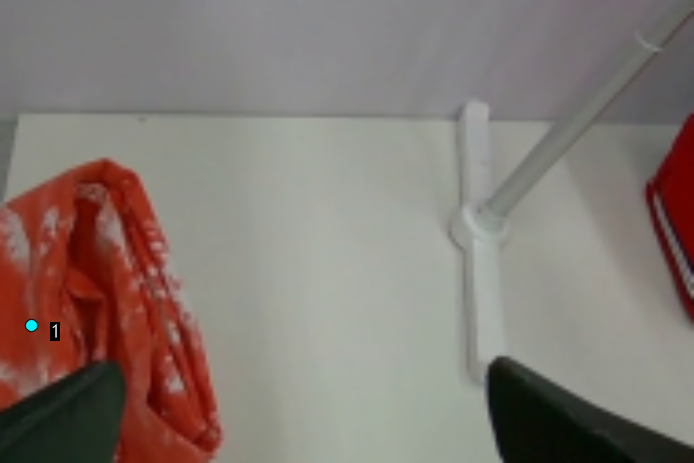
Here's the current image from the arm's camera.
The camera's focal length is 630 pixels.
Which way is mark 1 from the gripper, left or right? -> left
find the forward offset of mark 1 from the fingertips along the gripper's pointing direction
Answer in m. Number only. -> 0.157
